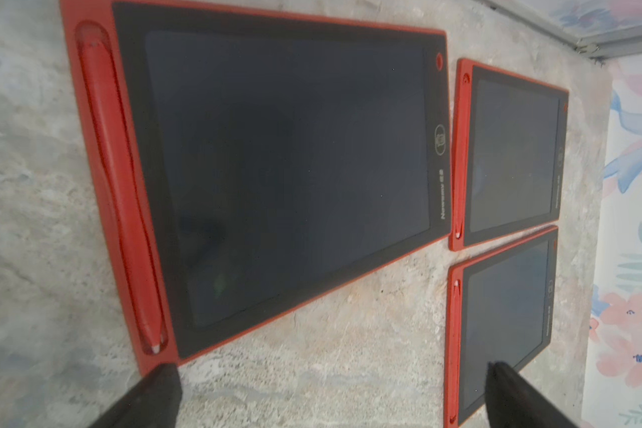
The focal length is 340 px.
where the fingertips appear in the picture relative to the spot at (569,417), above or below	above
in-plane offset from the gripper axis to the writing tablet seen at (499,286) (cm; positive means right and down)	+16.2, +14.3
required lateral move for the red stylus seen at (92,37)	left
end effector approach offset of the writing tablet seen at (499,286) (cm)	19.1
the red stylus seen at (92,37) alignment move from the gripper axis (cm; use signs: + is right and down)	-8.8, -7.8
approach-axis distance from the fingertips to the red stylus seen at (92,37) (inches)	2.7
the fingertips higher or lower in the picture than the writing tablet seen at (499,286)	lower
